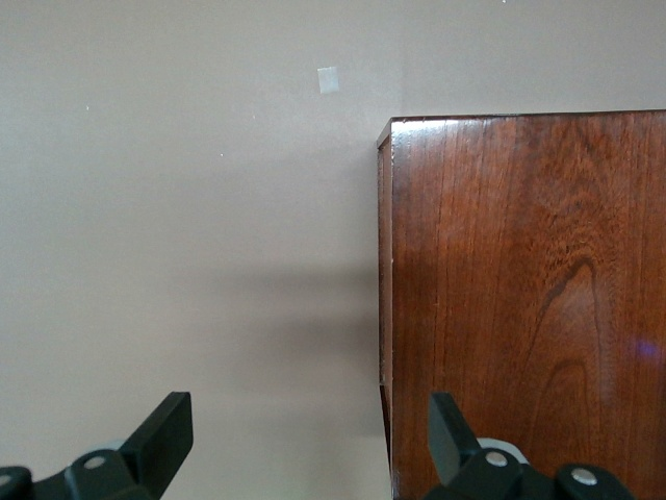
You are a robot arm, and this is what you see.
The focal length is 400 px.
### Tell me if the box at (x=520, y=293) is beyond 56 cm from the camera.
No.

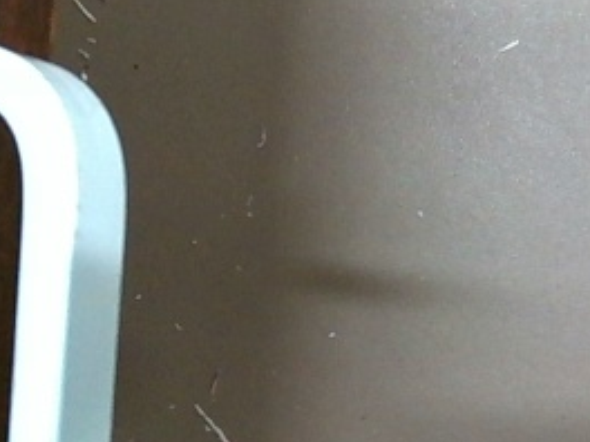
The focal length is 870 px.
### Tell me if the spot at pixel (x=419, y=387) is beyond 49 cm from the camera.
No.

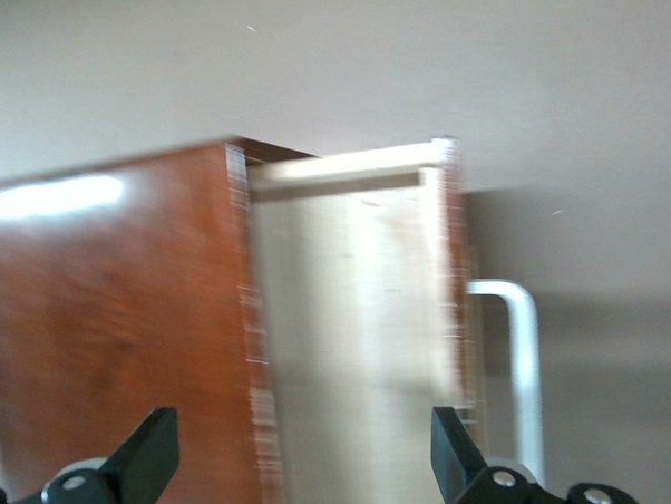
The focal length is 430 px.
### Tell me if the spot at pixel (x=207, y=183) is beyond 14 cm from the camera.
Yes.

